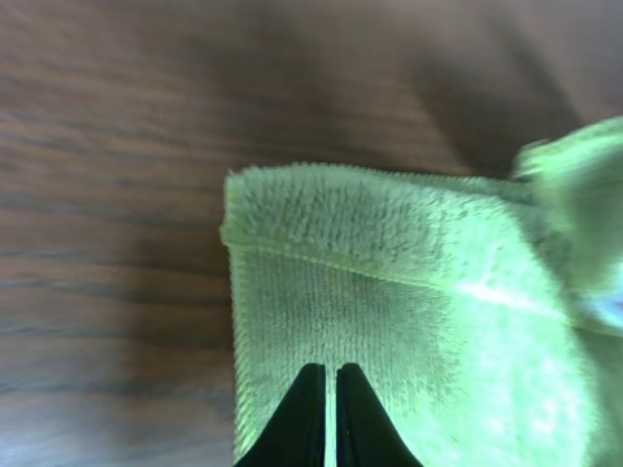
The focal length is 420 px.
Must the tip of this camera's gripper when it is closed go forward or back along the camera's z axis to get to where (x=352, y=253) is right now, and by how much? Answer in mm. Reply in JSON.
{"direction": "forward", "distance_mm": 47}

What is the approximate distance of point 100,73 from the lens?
0.433ft

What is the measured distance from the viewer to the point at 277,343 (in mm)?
133

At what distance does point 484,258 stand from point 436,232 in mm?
22

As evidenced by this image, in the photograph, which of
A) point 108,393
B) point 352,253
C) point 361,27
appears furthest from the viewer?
point 361,27

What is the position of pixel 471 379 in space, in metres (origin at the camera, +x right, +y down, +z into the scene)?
(0.057, 0.052, 0.146)

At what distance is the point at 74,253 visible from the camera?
123mm

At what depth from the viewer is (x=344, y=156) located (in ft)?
0.509

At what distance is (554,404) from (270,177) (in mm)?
136

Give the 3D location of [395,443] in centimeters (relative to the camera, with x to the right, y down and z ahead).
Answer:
(1.2, 3.0, 6.0)

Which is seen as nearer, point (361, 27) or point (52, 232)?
point (52, 232)

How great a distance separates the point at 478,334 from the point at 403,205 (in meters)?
0.054

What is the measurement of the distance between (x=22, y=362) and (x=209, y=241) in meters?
0.059

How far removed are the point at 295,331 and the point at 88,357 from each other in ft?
0.196

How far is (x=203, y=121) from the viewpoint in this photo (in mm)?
140

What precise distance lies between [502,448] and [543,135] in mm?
135

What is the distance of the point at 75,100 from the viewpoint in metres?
0.129

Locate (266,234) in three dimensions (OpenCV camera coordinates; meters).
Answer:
(-0.014, 0.000, 0.137)

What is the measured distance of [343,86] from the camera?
159mm

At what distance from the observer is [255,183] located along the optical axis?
0.464 ft

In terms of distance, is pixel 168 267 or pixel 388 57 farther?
pixel 388 57

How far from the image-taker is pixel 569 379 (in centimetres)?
16.0

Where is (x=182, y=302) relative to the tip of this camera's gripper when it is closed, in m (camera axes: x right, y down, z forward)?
(-0.042, -0.013, 0.036)

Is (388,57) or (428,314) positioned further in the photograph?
(388,57)

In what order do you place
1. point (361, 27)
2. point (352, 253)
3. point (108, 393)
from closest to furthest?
point (108, 393) < point (352, 253) < point (361, 27)

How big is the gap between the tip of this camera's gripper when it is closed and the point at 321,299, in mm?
45

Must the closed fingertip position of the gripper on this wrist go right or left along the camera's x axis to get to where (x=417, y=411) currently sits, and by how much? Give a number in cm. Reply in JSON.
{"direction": "right", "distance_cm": 3.3}
